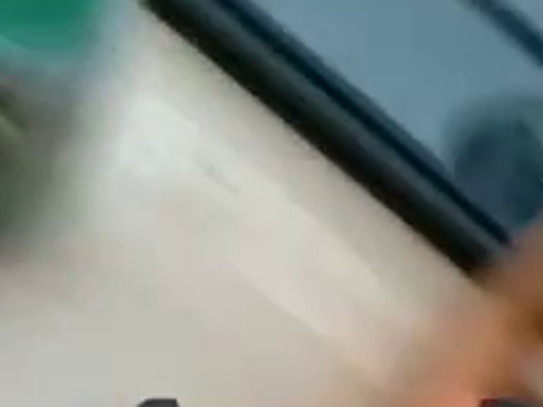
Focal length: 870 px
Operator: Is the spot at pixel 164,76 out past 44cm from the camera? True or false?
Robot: false
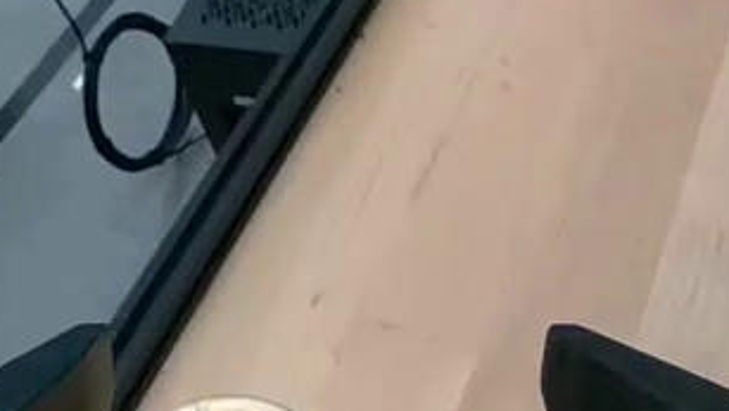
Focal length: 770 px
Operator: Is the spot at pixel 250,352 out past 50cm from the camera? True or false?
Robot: false
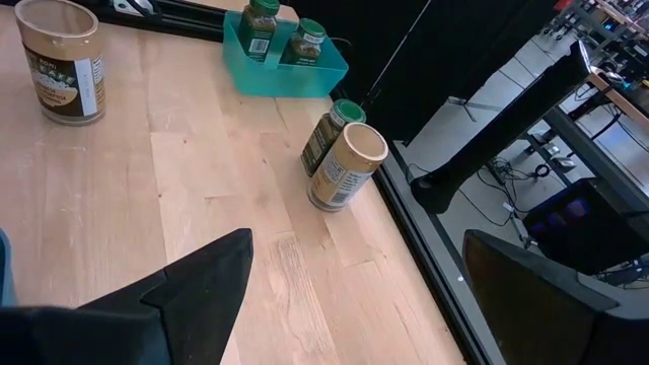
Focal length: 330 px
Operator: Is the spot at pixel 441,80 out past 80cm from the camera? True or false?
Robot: true
